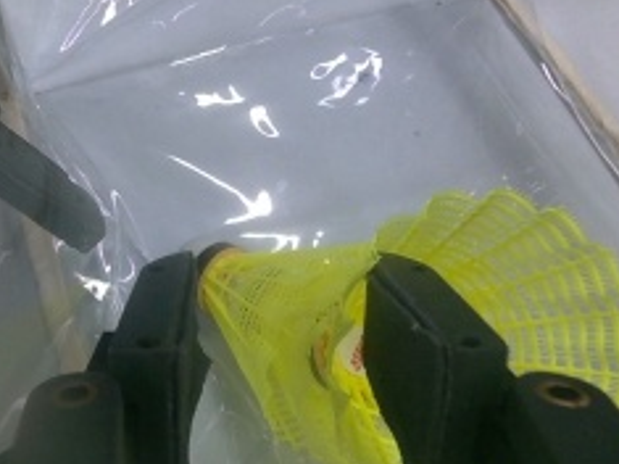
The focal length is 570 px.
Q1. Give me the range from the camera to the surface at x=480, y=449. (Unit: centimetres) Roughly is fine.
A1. About 8 cm from the camera.

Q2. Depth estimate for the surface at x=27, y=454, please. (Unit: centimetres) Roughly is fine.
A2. Close to 6 cm.

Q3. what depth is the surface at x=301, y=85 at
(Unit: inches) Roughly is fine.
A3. Roughly 11 in.

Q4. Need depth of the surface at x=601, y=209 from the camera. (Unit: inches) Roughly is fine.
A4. Somewhere near 10 in.

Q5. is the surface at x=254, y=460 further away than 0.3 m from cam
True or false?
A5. false

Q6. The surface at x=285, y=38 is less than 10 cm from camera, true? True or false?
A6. false

